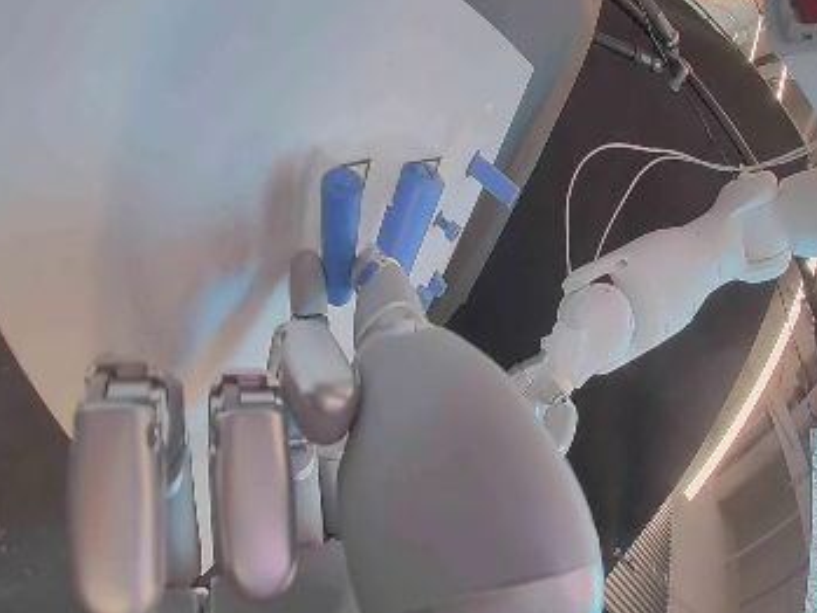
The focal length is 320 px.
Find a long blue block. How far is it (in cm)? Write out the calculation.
Position in the image: (408, 211)
Endpoints: (390, 205), (432, 221)
Apparent size = √((432 - 390)² + (221 - 205)²) = 45 px
Physical size ≈ 2.2 cm
Depth = focal length × physical size / apparent size = 320 × 2.2 / 45 = 15.6 cm
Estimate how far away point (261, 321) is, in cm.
14.0
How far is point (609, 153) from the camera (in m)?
0.519
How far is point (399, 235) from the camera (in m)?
0.153
